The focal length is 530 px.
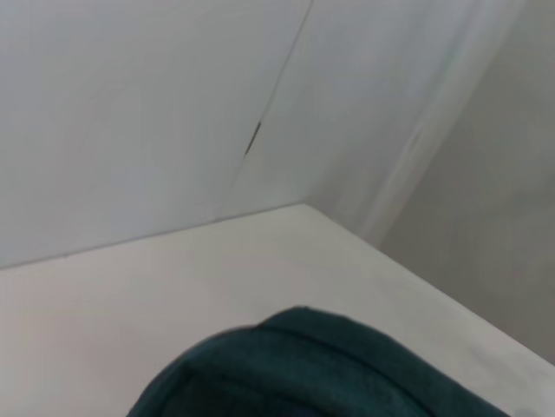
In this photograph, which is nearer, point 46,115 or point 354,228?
point 46,115

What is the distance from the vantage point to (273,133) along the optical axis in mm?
656

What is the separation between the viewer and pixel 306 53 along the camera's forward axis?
1.991 ft

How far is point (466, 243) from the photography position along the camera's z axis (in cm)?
154.5

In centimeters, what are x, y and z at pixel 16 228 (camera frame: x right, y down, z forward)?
(-19.6, 1.3, 40.9)

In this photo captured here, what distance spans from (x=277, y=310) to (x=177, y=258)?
0.390 ft

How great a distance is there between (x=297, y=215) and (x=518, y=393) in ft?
1.26

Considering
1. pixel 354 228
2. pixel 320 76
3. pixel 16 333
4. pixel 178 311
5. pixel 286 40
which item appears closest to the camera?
pixel 16 333

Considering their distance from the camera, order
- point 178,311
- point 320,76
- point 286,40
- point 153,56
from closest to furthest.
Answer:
point 153,56, point 178,311, point 286,40, point 320,76

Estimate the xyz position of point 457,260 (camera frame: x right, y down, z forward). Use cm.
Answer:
(54.6, 14.5, 156.4)

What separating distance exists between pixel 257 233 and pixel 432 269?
1040mm

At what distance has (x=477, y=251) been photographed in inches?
60.34

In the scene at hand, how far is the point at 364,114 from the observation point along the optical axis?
2.856 feet

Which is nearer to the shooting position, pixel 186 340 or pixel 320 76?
pixel 186 340

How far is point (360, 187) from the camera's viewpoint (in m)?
1.10

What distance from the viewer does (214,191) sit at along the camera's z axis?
623mm

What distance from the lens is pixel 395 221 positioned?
64.50 inches

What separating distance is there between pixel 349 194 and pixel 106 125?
0.71 metres

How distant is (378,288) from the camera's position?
736mm

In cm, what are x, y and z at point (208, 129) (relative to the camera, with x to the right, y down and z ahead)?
(-6.4, -8.3, 53.7)

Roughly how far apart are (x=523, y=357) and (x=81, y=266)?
2.029ft

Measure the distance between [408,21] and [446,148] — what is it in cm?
81.4

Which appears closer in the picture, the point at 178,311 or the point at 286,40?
the point at 178,311
